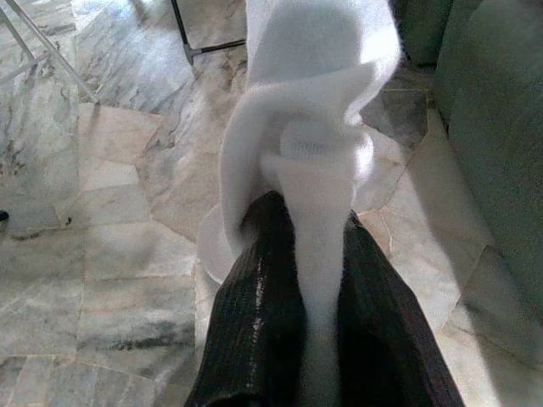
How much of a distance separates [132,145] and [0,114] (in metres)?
0.548

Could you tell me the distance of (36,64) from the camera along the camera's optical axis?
4.361 feet

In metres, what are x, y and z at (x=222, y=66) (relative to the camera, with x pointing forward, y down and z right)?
(1.223, -0.476, -0.176)

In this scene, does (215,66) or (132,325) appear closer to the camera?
(132,325)

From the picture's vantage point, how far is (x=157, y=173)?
3.265ft

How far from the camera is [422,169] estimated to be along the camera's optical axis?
0.916 m

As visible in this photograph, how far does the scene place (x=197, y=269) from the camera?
2.722 ft

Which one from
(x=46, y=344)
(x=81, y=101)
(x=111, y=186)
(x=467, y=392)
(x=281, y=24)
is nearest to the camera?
(x=281, y=24)

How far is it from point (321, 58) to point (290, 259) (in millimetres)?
38

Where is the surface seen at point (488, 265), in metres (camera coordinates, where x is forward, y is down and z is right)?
(0.780, 0.149, 0.492)

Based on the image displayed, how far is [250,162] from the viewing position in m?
0.077

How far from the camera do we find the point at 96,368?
0.732 m

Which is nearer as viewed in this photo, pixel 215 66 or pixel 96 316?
pixel 96 316

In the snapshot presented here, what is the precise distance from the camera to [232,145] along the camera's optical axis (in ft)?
0.251

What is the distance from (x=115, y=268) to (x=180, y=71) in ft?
2.424

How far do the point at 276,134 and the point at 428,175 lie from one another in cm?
93.2

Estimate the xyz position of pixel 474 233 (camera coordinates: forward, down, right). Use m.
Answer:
(0.819, 0.080, 0.484)

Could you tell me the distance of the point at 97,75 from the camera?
1263 millimetres

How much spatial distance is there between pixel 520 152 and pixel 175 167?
817 mm

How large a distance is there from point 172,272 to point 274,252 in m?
0.824

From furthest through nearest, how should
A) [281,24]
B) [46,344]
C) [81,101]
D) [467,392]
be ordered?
1. [81,101]
2. [46,344]
3. [467,392]
4. [281,24]

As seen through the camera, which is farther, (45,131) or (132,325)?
(45,131)

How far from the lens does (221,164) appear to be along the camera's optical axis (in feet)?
0.268
